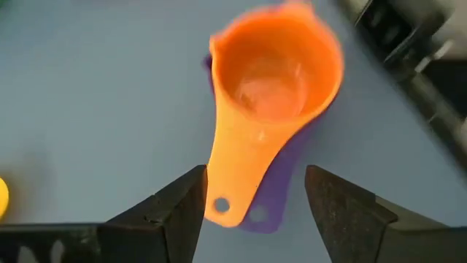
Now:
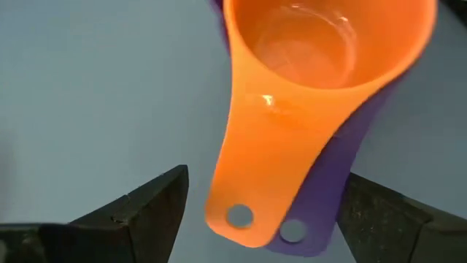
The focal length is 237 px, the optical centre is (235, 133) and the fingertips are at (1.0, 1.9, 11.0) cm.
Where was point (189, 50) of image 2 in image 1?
[185, 82]
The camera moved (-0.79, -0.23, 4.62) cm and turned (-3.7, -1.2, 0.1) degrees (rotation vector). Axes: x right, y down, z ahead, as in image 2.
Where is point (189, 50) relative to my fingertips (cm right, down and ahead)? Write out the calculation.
Same point in image 1: (185, 82)
Lens distortion: small
With the camera's turn undone = (185, 82) rotated by (3.7, 1.2, -0.1) degrees = (189, 66)
Disparity in y = 66 - 50 = 16 px
Pixels from centre = 66 - 133 = -67 px
Depth = (focal length * move down - pixels from centre * move ahead) / disparity = (237 * (-0.23) - (-67) * 4.62) / 16 = (-54.51 - (-309.54)) / 16 = 255.03 / 16 = 15.9 cm
Right of the camera = (x - centre x) * depth / focal length = (189 - 235) * 15.9 / 237 = -3.1 cm
Down from the camera = (y - centre y) * depth / focal length = (50 - 133) * 15.9 / 237 = -5.6 cm
Offset = (right, down, depth) - fingertips = (-3.1, -5.6, 15.9) - (1.0, 1.9, 11.0) = (-4.1, -7.5, 4.9) cm
Between the fingers? no
